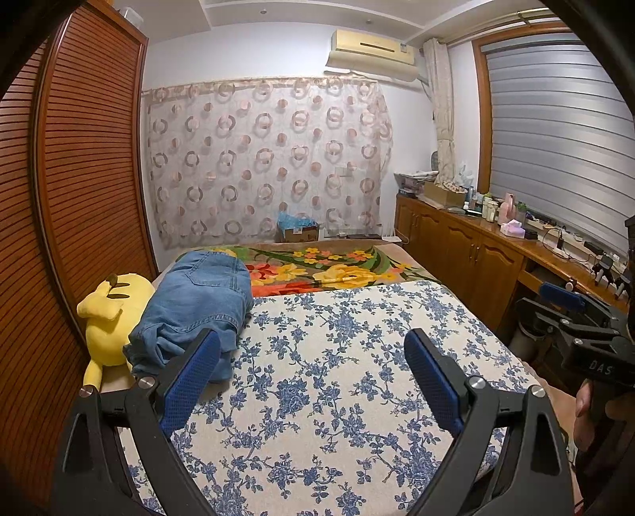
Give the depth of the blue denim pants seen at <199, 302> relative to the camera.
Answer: 13 inches
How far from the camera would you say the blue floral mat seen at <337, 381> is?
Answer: 12 inches
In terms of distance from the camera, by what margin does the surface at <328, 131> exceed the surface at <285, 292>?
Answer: 34 inches
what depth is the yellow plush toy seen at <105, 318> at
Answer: 18 inches
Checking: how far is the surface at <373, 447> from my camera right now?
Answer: 9 inches
